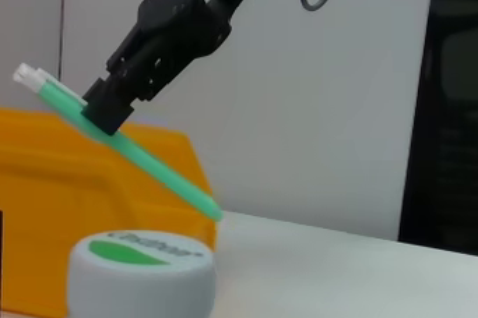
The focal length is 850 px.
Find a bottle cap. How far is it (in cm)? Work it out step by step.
Pixel: (140, 285)
Edge pixels: (67, 295), (214, 295)
Span in pixels = 214 - 67 = 147 px
Real span ~ 3.1 cm
Distance = focal length * real span / span in pixels = 850 * 3.1 / 147 = 17.9 cm
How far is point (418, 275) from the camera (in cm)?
75.3
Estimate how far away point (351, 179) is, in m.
0.906
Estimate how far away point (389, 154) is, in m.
0.891
